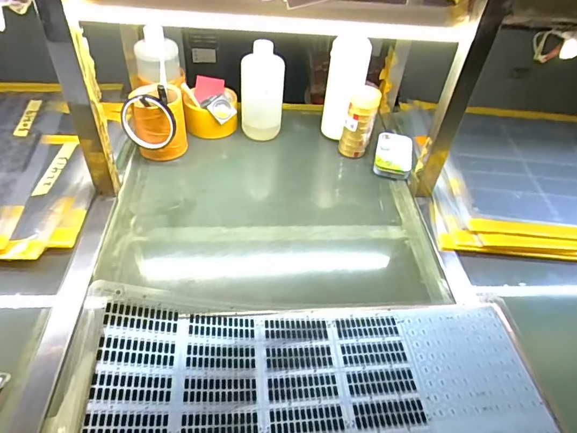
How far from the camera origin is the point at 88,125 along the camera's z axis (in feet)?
1.78

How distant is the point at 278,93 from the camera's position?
71.2 centimetres

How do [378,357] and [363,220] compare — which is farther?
[363,220]

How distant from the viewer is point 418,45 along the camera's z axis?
0.73 m

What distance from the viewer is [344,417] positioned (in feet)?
1.43

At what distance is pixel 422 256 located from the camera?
59.9cm

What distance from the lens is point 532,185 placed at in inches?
28.78

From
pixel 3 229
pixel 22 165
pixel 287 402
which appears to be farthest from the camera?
pixel 22 165

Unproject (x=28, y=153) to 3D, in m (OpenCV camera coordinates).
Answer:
(-0.413, -0.100, 0.669)

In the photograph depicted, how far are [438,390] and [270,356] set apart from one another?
189 millimetres

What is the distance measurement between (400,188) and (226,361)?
404 mm

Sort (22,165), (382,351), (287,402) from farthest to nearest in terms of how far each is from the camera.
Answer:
(22,165), (382,351), (287,402)

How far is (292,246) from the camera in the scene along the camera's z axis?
585 millimetres

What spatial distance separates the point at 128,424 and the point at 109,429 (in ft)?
0.06

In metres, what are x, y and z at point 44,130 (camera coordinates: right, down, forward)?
(-0.418, -0.148, 0.720)

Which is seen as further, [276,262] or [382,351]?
[276,262]

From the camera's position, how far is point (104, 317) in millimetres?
415

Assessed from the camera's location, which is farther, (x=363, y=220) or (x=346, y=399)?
(x=363, y=220)

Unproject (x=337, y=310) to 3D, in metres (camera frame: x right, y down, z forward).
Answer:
(0.061, 0.118, 0.526)

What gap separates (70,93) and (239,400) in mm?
407

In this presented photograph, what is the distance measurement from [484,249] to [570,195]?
1.366 feet

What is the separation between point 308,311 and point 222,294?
0.365ft

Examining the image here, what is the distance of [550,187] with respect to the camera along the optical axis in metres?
0.94
